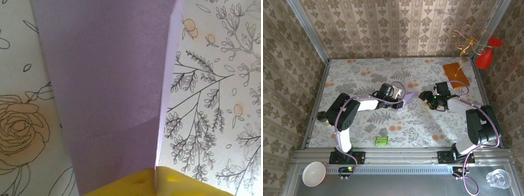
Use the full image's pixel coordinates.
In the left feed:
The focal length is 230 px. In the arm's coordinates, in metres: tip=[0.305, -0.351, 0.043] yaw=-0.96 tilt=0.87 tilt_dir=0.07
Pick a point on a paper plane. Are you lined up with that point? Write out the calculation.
Paper plane: at (109, 71)
Spot straight below the gripper: (130, 175)
Gap right in the image ≈ -0.015 m
Gap up in the image ≈ 0.051 m
Image right, in the arm's axes = (cos(yaw), sin(yaw)) = (cos(-0.96), sin(-0.96)) = (0.574, -0.819)
Image up, in the arm's axes = (-sin(yaw), cos(yaw)) = (0.819, 0.574)
Move = gap right * image right + gap up * image up = -0.015 * (0.574, -0.819) + 0.051 * (0.819, 0.574) = (0.033, 0.042) m
New position = tip + move = (0.305, -0.351) + (0.033, 0.042) = (0.338, -0.309) m
Length of the move = sqrt(0.033^2 + 0.042^2) = 0.053 m
Lined up (within 0.02 m)? 0.053 >= 0.02, so no
